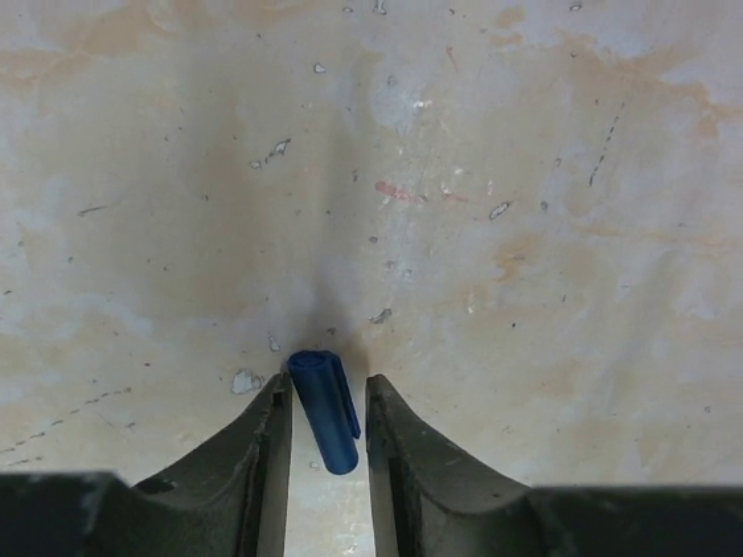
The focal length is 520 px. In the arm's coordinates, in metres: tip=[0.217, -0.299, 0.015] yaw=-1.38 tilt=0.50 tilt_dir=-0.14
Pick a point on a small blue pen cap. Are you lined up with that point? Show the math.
Small blue pen cap: at (315, 371)
Going straight down, the gripper lands at: (330, 384)
Error right in the image ~ -0.005 m
Error up in the image ~ 0.008 m
Image right, in the arm's axes = (cos(yaw), sin(yaw)) = (cos(-1.38), sin(-1.38)) = (0.190, -0.982)
Image up, in the arm's axes = (-sin(yaw), cos(yaw)) = (0.982, 0.190)
Move = error right * image right + error up * image up = -0.005 * (0.190, -0.982) + 0.008 * (0.982, 0.190) = (0.007, 0.006) m
New position = tip + move = (0.217, -0.299) + (0.007, 0.006) = (0.224, -0.293) m
Distance to move = sqrt(0.007**2 + 0.006**2) = 0.009 m
Lined up (within 0.02 m)? 0.009 < 0.02, so yes
